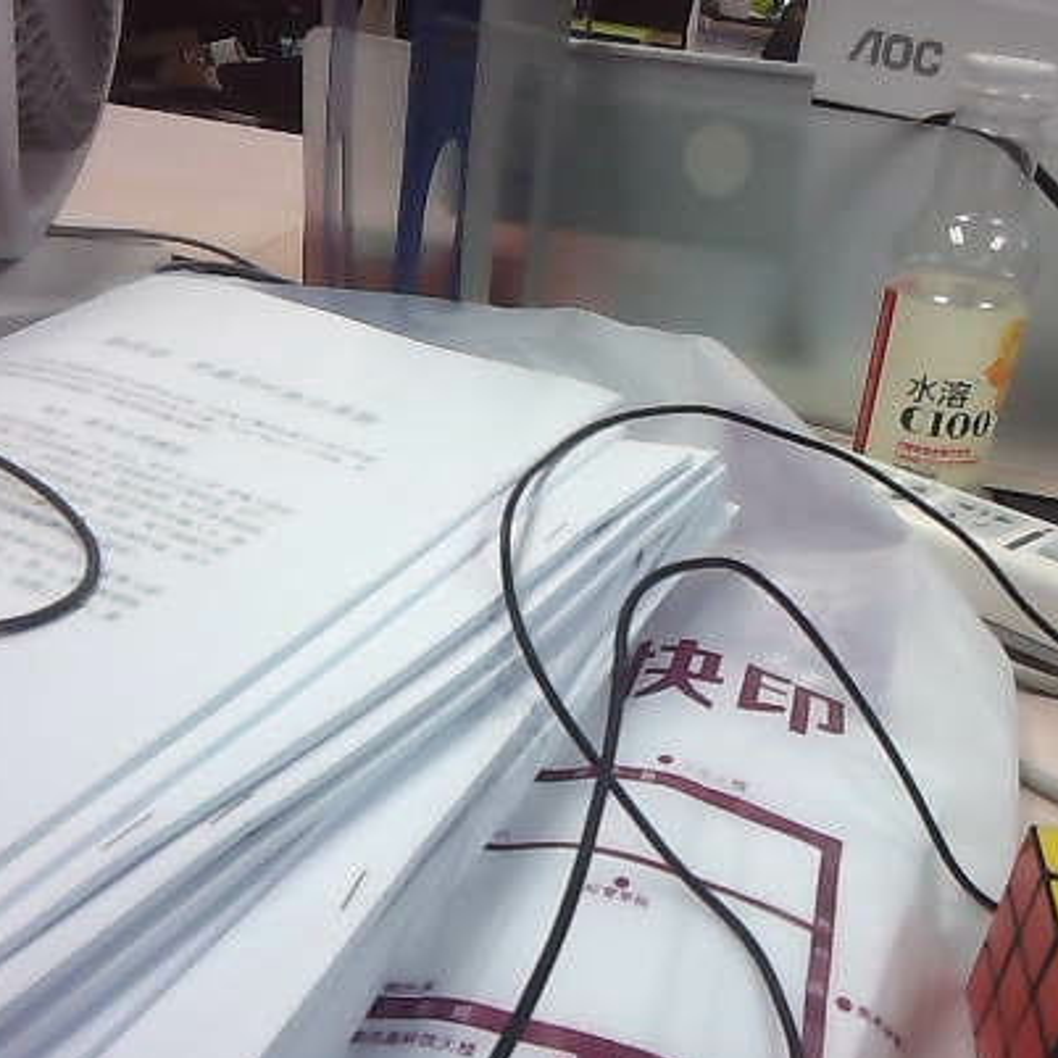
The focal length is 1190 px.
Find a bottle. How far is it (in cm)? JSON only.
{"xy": [954, 303], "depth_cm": 51.7}
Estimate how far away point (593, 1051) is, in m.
0.25
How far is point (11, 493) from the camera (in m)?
0.31
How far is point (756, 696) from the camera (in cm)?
36.4
